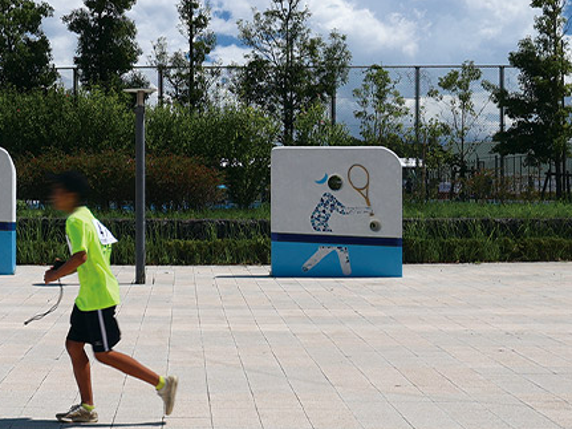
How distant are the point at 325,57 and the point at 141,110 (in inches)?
447

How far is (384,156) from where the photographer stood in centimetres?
1565

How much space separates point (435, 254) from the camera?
18.9 metres

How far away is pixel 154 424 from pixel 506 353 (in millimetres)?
3967

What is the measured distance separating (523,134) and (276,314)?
1561 cm

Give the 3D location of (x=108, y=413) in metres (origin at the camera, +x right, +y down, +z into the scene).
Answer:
(-1.18, 1.31, 6.59)

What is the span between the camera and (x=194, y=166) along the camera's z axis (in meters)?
20.0

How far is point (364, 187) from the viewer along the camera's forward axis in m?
15.7

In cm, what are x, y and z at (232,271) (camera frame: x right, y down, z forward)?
(-91, 94, 1673)

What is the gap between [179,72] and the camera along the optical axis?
24464 mm

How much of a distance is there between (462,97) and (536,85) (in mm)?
2011

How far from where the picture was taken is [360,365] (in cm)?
850

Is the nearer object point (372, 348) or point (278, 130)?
point (372, 348)

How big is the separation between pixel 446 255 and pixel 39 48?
39.0 feet

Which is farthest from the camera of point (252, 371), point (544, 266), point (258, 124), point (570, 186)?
point (570, 186)

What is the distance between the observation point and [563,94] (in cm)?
2597

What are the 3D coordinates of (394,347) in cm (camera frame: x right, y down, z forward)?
(96, 120, 946)

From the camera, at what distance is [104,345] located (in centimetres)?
617

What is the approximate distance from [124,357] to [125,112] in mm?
16048

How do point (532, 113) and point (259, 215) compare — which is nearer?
point (259, 215)

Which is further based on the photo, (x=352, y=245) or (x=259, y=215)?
(x=259, y=215)

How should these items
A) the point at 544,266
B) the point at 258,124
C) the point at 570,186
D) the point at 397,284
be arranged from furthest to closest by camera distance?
1. the point at 570,186
2. the point at 258,124
3. the point at 544,266
4. the point at 397,284

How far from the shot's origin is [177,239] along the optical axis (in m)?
18.0
